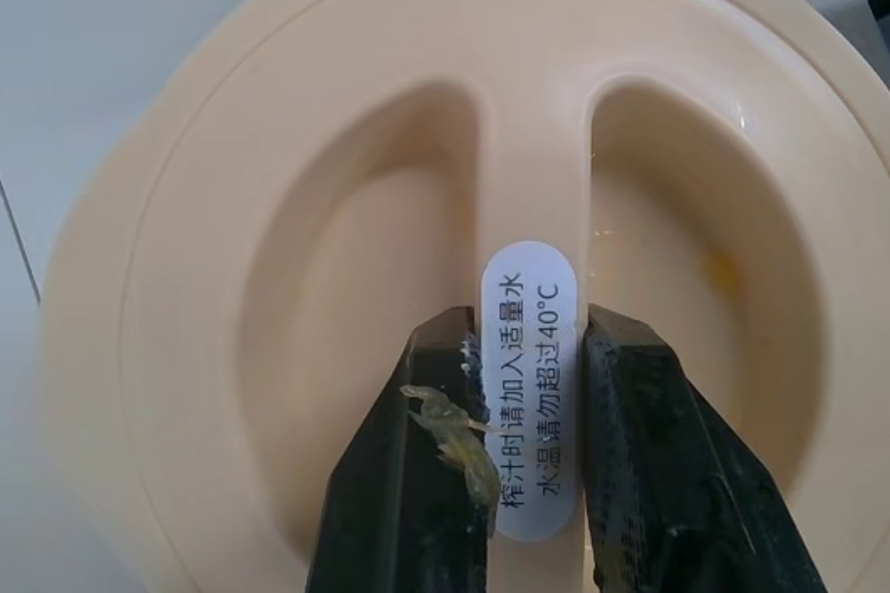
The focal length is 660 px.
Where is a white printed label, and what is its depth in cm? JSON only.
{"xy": [527, 374], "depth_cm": 9.0}
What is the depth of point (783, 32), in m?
0.10
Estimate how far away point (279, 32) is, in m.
0.10
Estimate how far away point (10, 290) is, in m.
0.27
